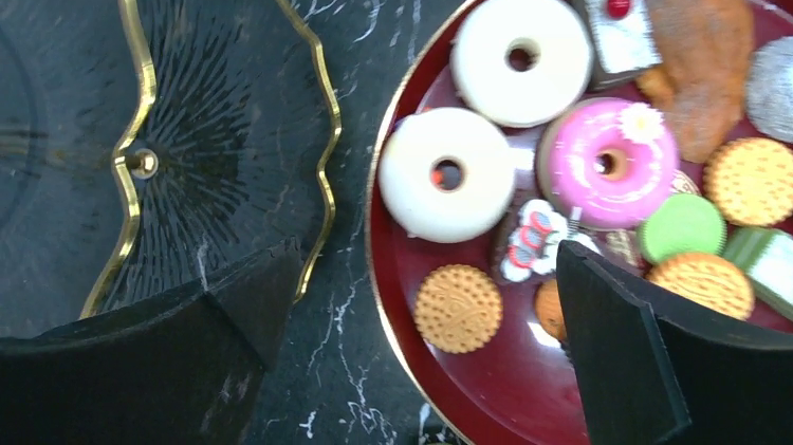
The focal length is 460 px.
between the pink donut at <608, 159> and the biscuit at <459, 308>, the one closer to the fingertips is the biscuit.
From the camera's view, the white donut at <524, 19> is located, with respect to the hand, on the right.
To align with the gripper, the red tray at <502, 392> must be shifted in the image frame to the left.
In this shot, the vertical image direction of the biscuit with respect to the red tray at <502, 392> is up.
